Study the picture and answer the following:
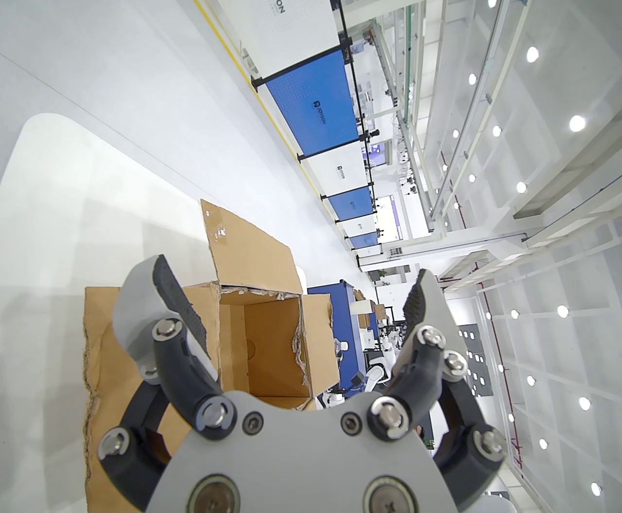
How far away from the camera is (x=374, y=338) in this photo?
9.004 ft

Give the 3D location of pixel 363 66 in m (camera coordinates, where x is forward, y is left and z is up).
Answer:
(5.355, -1.464, 4.702)

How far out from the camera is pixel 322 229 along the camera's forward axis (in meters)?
4.506

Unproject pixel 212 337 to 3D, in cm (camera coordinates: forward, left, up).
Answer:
(24.3, 9.5, -7.9)

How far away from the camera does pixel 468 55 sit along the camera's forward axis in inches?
174.93

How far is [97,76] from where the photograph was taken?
3.226ft

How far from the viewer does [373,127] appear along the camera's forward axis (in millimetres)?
6167

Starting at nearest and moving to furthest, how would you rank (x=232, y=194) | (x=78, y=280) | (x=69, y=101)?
1. (x=78, y=280)
2. (x=69, y=101)
3. (x=232, y=194)

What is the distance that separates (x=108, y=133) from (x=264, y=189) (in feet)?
5.031

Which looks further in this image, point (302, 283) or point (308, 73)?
point (308, 73)

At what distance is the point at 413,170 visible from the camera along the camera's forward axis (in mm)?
6445

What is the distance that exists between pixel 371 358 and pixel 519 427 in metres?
7.640

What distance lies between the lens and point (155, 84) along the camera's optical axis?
1.307 metres

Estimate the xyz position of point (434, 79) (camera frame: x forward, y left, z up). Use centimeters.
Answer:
(576.8, -345.1, 477.4)

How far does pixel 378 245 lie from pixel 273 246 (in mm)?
6773

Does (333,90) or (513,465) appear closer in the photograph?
(333,90)

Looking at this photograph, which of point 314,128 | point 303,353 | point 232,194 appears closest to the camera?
point 303,353

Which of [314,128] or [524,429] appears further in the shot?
[524,429]

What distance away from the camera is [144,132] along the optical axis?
1193mm

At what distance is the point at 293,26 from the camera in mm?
2095

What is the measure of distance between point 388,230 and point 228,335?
6.860 m

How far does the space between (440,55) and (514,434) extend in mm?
10564

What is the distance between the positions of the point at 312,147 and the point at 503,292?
716.4cm
